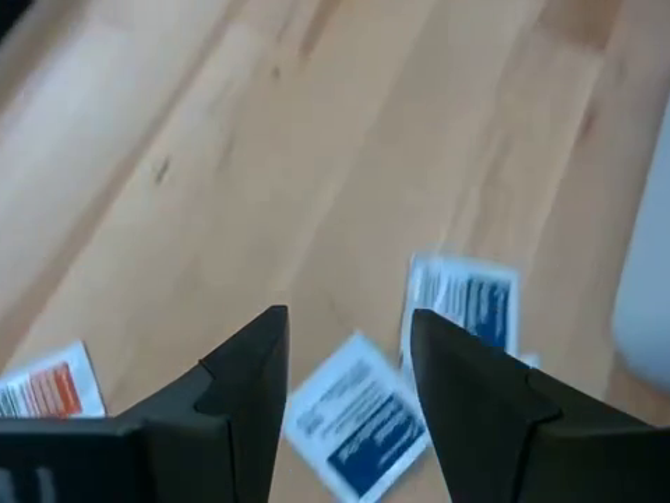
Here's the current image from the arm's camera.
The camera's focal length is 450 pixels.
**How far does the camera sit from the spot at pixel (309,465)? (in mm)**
about 173 millimetres

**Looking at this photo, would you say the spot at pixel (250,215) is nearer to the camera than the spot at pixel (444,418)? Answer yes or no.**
no

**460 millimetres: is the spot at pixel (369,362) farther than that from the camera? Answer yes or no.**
no

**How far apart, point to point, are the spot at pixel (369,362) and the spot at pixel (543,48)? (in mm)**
about 185 millimetres

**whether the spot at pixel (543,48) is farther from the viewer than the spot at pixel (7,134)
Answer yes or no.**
yes

